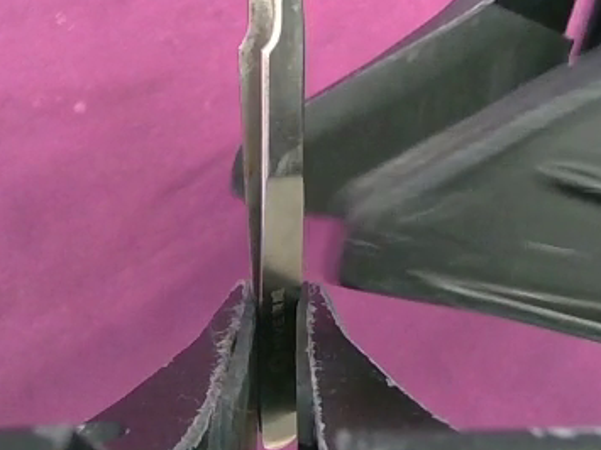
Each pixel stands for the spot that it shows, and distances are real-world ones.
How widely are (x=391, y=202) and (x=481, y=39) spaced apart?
0.238 ft

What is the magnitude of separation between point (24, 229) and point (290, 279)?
0.147 metres

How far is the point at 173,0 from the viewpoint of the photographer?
0.297 metres

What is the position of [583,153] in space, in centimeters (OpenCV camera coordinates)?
(4.4, -1.1, 10.2)

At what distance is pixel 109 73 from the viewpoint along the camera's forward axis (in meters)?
0.271

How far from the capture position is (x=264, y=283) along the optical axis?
126mm

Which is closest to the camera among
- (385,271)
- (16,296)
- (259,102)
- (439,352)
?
(385,271)

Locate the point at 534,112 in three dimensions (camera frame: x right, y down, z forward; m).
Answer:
(0.035, -0.017, 0.098)

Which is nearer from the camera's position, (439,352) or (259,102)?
(259,102)

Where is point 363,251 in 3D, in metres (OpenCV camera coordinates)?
(0.009, 0.004, 0.094)

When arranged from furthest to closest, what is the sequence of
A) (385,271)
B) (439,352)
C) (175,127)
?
(439,352), (175,127), (385,271)

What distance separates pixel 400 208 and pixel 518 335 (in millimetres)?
266

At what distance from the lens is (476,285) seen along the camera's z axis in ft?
0.334

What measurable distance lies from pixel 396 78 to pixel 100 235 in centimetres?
14.9

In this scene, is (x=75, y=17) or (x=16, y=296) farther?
(x=75, y=17)

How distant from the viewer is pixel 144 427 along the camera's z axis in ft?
0.254

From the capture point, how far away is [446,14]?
15.2 centimetres

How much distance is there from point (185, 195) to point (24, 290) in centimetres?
7.1

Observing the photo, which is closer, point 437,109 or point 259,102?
point 259,102

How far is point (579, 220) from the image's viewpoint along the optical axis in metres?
0.105

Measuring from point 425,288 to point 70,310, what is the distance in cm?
17.2

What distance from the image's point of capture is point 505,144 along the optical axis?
9.7 centimetres

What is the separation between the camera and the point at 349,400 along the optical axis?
0.279ft
